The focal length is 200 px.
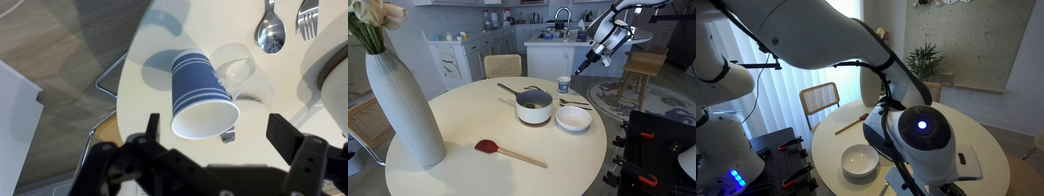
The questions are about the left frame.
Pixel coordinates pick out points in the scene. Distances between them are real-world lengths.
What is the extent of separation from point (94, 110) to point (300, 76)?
1635mm

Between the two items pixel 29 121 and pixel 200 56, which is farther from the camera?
pixel 29 121

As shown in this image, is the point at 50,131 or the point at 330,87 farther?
the point at 50,131

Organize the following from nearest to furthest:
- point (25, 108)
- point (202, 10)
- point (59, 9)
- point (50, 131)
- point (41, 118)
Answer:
point (202, 10) < point (59, 9) < point (25, 108) < point (41, 118) < point (50, 131)

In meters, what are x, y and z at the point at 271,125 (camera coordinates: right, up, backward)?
(0.073, -0.020, -0.153)

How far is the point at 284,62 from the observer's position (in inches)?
14.03

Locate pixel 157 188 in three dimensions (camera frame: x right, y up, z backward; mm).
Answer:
(-9, -44, -99)

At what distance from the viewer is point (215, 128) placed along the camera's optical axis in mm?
296

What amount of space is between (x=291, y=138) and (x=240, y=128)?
1.331 ft

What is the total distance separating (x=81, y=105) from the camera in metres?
1.643

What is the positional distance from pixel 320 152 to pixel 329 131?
63.5cm

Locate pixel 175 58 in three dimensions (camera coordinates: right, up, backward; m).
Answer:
(-0.001, 0.063, -0.317)

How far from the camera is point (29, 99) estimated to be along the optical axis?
134.3 cm

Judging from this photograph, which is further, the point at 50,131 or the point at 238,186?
the point at 50,131

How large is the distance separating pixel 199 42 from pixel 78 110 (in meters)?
1.647

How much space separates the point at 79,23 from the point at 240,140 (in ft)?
3.395

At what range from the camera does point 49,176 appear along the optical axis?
2631 millimetres

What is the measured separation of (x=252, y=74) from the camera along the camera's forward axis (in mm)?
369

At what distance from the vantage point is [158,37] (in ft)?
0.937

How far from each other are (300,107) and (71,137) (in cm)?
206.7

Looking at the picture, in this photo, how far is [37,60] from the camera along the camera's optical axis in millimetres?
1249

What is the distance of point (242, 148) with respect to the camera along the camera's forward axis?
2.013 feet

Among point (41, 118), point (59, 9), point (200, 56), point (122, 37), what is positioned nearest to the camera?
point (200, 56)
